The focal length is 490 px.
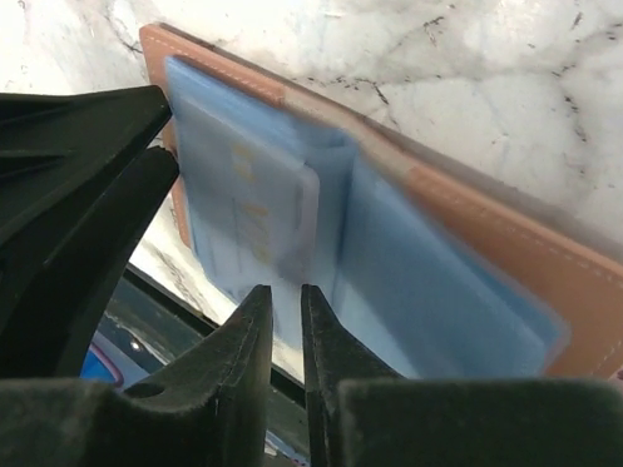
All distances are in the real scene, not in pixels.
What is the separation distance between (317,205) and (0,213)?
8.0 cm

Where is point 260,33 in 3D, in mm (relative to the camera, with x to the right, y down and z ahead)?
(-14, -54, 131)

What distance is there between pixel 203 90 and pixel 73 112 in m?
0.041

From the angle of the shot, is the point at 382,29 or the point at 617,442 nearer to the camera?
the point at 617,442

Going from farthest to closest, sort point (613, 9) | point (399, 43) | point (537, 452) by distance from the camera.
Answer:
point (399, 43), point (613, 9), point (537, 452)

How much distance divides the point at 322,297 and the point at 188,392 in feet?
0.203

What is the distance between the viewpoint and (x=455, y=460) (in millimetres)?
31

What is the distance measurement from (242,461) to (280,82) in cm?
9.7

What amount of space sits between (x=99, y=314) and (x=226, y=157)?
6.5cm

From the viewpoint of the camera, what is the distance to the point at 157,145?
19.1 cm

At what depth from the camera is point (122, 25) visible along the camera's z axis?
6.65 inches

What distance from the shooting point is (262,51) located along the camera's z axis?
134 mm

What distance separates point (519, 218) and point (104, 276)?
0.396 ft

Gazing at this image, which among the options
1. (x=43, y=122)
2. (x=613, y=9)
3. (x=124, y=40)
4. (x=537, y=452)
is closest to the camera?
(x=537, y=452)

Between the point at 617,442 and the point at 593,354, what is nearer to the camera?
the point at 617,442

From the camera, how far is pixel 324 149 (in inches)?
4.94

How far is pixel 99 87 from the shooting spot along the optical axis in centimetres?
20.3

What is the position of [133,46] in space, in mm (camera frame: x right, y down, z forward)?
(-63, -66, 172)

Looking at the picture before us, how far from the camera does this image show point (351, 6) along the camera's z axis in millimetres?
110

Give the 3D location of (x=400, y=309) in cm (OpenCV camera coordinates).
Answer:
(2.6, 2.2, 14.2)

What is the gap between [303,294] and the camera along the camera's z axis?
0.132 meters

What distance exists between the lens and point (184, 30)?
15.0 cm

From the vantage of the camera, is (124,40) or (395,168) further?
(124,40)
